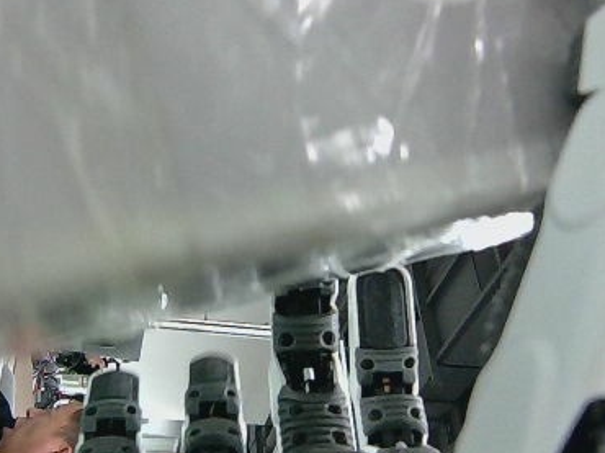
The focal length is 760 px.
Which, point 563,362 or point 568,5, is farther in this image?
point 568,5

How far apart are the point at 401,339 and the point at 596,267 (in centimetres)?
13.2

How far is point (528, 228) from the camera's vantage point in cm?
11.9

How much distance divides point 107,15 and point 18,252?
0.177ft

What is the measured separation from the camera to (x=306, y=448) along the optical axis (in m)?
0.187

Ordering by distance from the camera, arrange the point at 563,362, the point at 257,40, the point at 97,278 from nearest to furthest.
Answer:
the point at 563,362 < the point at 257,40 < the point at 97,278

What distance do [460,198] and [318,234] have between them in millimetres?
22

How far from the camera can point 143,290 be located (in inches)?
5.20

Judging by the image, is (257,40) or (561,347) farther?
(257,40)

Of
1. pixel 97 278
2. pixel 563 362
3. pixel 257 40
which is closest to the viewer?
pixel 563 362

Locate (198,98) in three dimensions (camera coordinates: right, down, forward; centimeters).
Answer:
(-1.5, -1.9, 11.0)

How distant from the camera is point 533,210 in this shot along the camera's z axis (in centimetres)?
11.6

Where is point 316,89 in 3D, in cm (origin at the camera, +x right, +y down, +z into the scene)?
(0.2, -2.0, 11.3)

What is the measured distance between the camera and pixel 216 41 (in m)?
0.110

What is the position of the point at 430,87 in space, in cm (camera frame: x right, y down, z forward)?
(1.9, -2.1, 11.5)

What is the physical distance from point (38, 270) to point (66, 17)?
0.055 metres

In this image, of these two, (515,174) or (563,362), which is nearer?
(563,362)

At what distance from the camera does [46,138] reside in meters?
0.108

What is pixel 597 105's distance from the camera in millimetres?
95

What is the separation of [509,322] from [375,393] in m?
0.121

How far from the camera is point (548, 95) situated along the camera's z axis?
115mm

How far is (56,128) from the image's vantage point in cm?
10.8
